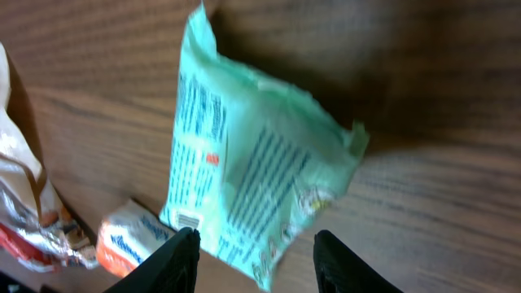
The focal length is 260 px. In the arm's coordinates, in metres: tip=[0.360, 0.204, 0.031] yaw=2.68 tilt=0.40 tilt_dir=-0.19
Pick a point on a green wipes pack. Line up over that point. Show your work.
Green wipes pack: pixel (266, 157)
Going straight down, the gripper lands at: (288, 181)
Error right in the picture ~ -0.003 m
Error up in the picture ~ 0.025 m
Picture right, in the arm's axes = (cos(yaw), sin(yaw)) = (cos(2.68), sin(2.68)) = (-0.895, 0.445)
Picture up, in the arm's axes = (-sin(yaw), cos(yaw)) = (-0.445, -0.895)
Move = error right * picture right + error up * picture up = -0.003 * (-0.895, 0.445) + 0.025 * (-0.445, -0.895) = (-0.008, -0.024) m
Goal = tip + move = (0.360, 0.204) + (-0.008, -0.024) = (0.352, 0.180) m
Length of the move = sqrt((-0.008)**2 + (-0.024)**2) = 0.025 m
Lined up before moving (within 0.02 m)? 0.025 >= 0.02, so no
